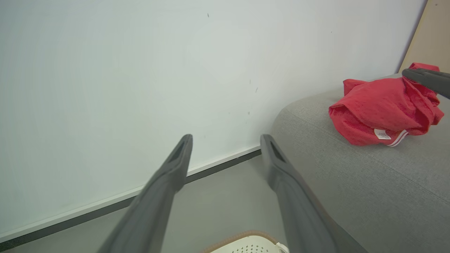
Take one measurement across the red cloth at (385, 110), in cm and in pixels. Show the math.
Actual size ≈ 15.4 cm
Opposite edges: (384, 78), (387, 145)
Size in the image = √((387 − 384)² + (145 − 78)²) = 67 px
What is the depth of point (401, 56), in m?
1.088
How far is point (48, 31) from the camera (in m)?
0.322
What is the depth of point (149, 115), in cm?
51.4
